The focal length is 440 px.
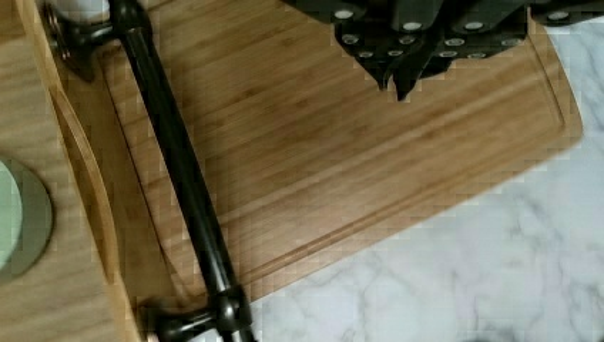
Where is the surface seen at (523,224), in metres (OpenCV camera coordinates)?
(0.198, 0.054, 0.407)

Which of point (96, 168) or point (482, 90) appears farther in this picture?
point (482, 90)

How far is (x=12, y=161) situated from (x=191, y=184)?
0.156m

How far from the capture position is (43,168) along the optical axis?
37.5cm

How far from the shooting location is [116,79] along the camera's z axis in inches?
15.73

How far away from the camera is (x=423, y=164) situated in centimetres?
40.1

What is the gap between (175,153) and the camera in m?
0.320

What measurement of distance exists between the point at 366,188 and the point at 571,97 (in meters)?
0.216

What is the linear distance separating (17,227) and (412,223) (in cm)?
31.1

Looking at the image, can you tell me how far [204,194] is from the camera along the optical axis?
1.049 feet

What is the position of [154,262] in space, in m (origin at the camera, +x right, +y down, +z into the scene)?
(-0.122, 0.077, 0.350)

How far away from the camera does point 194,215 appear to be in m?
0.312

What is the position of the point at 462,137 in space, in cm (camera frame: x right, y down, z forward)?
(14.1, -2.6, 40.5)

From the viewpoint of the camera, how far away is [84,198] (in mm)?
292

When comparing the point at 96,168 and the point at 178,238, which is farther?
the point at 178,238

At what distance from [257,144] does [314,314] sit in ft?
0.527

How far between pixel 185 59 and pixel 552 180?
359mm

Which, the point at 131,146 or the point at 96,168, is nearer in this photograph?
the point at 96,168

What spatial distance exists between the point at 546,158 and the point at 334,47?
0.222 metres

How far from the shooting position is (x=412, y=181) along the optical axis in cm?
39.9

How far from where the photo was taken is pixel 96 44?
337 mm
